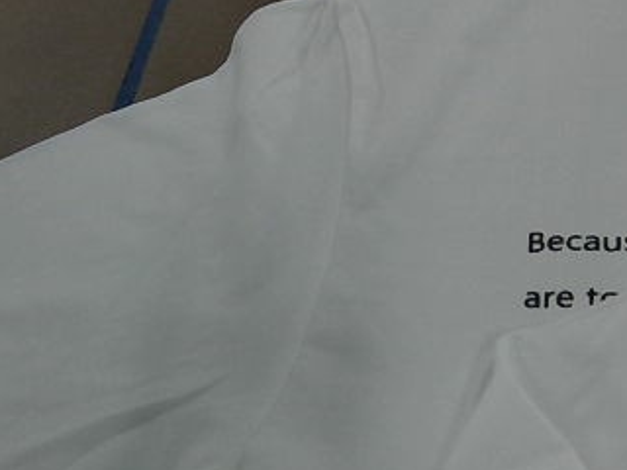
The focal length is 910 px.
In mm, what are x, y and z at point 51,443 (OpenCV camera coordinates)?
(-100, 80, 351)

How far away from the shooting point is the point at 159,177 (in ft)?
1.34

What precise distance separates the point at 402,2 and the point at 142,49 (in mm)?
137

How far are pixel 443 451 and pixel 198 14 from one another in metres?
0.27

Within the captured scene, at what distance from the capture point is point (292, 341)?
34.0cm

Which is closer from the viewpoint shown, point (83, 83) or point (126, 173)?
point (126, 173)

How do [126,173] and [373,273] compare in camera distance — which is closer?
[373,273]

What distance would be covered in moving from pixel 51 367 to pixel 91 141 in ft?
0.39

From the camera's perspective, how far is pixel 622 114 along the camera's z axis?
0.35 metres

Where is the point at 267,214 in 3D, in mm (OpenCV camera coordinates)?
(-19, -9, 376)

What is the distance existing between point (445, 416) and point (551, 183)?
10.0 centimetres

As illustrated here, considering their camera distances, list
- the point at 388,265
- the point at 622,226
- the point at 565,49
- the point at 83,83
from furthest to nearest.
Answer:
the point at 83,83
the point at 565,49
the point at 388,265
the point at 622,226

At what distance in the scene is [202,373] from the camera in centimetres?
34.6

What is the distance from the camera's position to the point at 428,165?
363 millimetres

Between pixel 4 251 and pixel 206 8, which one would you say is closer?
pixel 4 251

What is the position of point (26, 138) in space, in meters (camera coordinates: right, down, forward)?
(-0.142, -0.048, 0.453)

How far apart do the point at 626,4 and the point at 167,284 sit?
224 millimetres

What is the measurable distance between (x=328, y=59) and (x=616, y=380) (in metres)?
0.20

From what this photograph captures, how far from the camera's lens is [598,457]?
278mm

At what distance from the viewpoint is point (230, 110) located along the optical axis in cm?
41.3

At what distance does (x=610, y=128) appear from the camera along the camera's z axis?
34.6cm

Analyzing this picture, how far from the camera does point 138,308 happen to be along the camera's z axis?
37.3 cm

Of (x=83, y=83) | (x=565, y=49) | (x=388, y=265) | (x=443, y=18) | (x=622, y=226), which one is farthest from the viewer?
(x=83, y=83)
